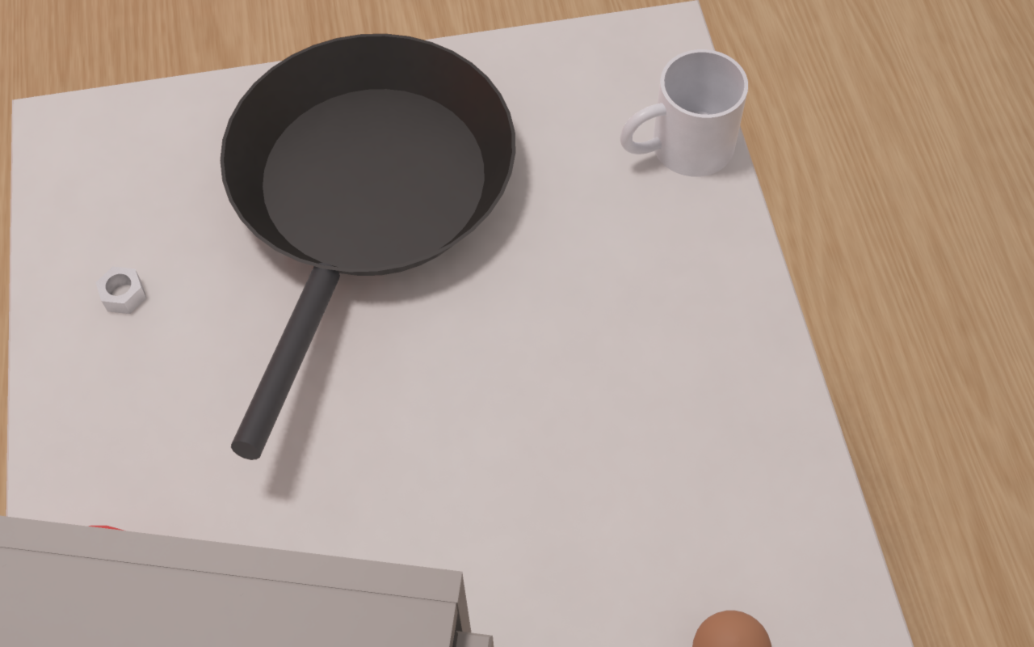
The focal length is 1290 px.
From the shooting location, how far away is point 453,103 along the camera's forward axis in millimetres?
1113

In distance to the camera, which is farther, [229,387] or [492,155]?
[492,155]

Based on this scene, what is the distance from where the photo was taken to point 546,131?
1111mm

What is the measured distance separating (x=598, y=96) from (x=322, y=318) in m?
0.315

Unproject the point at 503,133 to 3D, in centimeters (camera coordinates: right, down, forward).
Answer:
(-1.1, -15.6, 106.5)

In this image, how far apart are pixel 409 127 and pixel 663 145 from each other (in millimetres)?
218

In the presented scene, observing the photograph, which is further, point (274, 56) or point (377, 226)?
point (274, 56)

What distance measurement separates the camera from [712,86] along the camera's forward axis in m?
1.082

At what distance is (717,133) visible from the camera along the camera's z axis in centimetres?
103.8

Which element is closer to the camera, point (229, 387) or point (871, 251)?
point (229, 387)

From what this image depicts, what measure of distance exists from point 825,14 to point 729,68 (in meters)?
1.430

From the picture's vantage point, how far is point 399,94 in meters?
1.127

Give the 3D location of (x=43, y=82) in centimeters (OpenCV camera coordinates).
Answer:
(-85.1, -43.1, 232.0)

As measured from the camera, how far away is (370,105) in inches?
44.16

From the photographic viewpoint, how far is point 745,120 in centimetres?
226.0

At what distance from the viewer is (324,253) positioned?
104.8 cm

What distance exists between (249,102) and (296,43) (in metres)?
1.333

